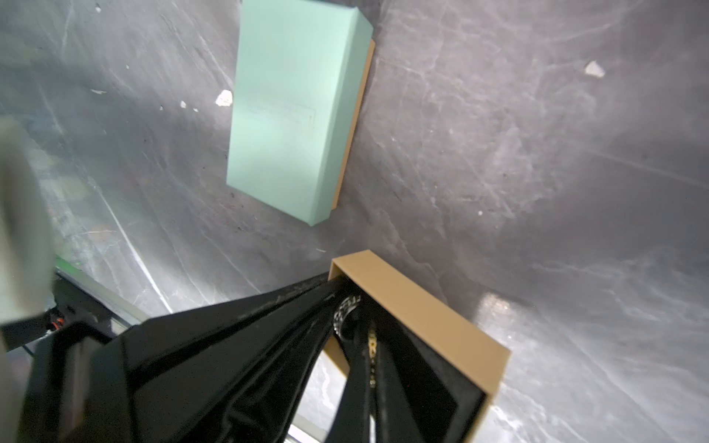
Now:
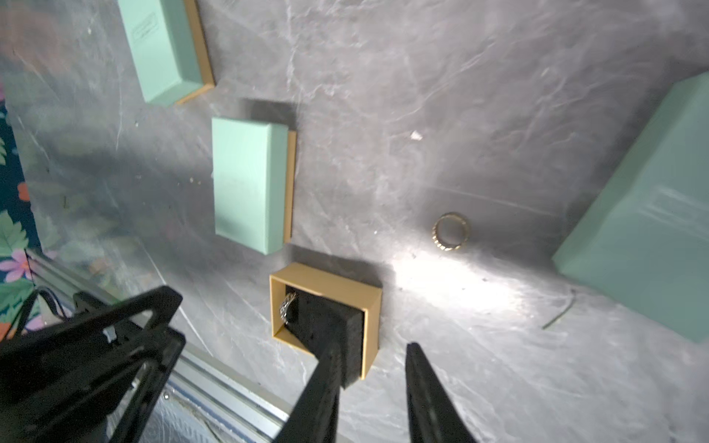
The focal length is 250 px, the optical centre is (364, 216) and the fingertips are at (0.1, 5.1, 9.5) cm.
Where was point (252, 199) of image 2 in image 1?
[301, 136]
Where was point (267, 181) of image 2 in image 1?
[335, 106]
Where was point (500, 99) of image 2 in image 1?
out of view
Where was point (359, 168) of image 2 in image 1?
[475, 113]
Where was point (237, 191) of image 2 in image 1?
[277, 121]
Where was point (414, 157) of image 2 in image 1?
[581, 104]
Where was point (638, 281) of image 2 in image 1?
out of view
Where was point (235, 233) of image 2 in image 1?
[259, 186]
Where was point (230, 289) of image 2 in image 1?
[230, 264]
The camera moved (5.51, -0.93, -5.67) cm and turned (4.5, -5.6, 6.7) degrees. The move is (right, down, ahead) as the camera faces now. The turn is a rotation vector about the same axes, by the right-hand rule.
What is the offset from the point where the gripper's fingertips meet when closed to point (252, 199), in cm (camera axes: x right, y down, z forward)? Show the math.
In image 1: (301, 136)
Lens distortion: small
Without the rotation = (301, 136) rotated by (-4.5, 5.6, -6.7) degrees = (320, 165)
Parallax in x = 320 − 252 = 68 px
Pixels from centre = 320 − 364 = -44 px
Depth = (focal length × move right − pixels from centre × move ahead) ÷ parallax = (250 × 5.51 − (-44) × (-5.67)) ÷ 68 = (1377.5 − 249.48) ÷ 68 = 1128.02 ÷ 68 = 16.6 cm
Right of the camera = (x − centre x) × depth ÷ focal length = (252 − 364) × 16.6 ÷ 250 = -7.4 cm
Down from the camera = (y − centre y) × depth ÷ focal length = (199 − 216) × 16.6 ÷ 250 = -1.1 cm
From the fingertips = (right, down, depth) − fingertips = (-7.4, -1.1, 16.6) − (0.1, 5.1, 9.5) = (-7.5, -6.2, 7.1) cm
Between the fingers? no
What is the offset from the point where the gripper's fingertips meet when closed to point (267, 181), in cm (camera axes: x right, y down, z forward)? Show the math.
In image 1: (335, 106)
Lens distortion: small
Without the rotation = (335, 106) rotated by (-4.5, 5.6, -6.7) degrees = (349, 132)
Parallax in x = 349 − 267 = 82 px
Pixels from centre = 349 − 364 = -15 px
Depth = (focal length × move right − pixels from centre × move ahead) ÷ parallax = (250 × 5.51 − (-15) × (-5.67)) ÷ 82 = (1377.5 − 85.05) ÷ 82 = 1292.45 ÷ 82 = 15.8 cm
Right of the camera = (x − centre x) × depth ÷ focal length = (267 − 364) × 15.8 ÷ 250 = -6.1 cm
Down from the camera = (y − centre y) × depth ÷ focal length = (181 − 216) × 15.8 ÷ 250 = -2.2 cm
From the fingertips = (right, down, depth) − fingertips = (-6.1, -2.2, 15.8) − (0.1, 5.1, 9.5) = (-6.2, -7.3, 6.3) cm
Between the fingers? no
